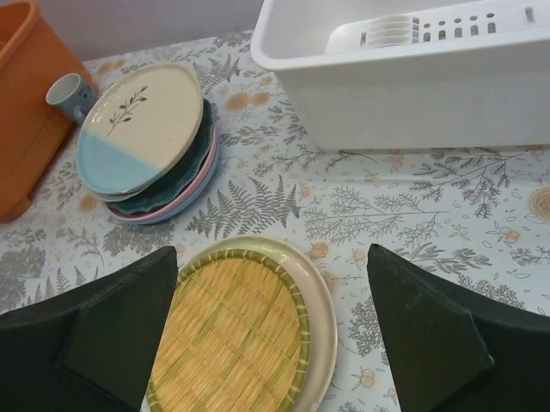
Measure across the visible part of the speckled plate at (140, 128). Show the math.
Real span ≈ 20.6 cm
Edge pixels: (84, 184), (194, 74)
Span in pixels = √((194 - 84)² + (184 - 74)²) = 156 px
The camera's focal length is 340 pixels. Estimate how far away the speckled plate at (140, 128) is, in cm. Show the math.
Depth = focal length × real span / span in pixels = 340 × 20.6 / 156 = 44.9 cm
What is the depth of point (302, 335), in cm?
28.1
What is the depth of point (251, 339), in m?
0.313
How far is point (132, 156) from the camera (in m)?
0.437
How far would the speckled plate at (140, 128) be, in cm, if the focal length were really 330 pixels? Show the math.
Depth = focal length × real span / span in pixels = 330 × 20.6 / 156 = 43.6 cm
